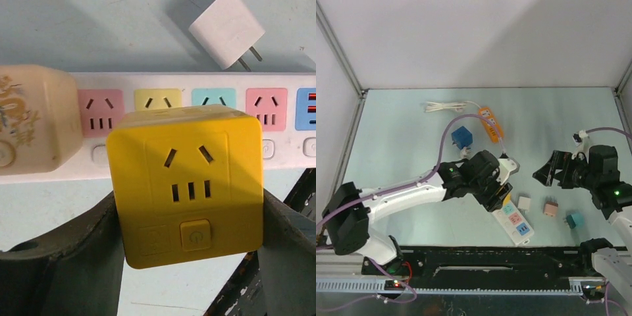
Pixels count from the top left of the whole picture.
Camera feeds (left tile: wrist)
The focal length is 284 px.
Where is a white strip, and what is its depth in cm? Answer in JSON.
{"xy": [313, 155], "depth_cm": 23.5}
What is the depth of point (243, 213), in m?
0.116
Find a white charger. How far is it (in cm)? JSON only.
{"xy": [226, 31], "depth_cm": 20.8}
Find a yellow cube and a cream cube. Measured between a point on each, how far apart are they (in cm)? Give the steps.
Yellow cube: pixel (184, 182), depth: about 10.9 cm
Cream cube: pixel (1, 118), depth: about 14.1 cm
Difference in the image plane: about 9.9 cm
Depth difference = 14.1 - 10.9 = 3.2 cm
Straight-line distance = sqrt(difference in the image plane^2 + depth difference^2) = sqrt(9.9^2 + 3.2^2) = 10.4 cm
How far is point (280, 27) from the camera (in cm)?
24.0
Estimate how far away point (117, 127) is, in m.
0.104
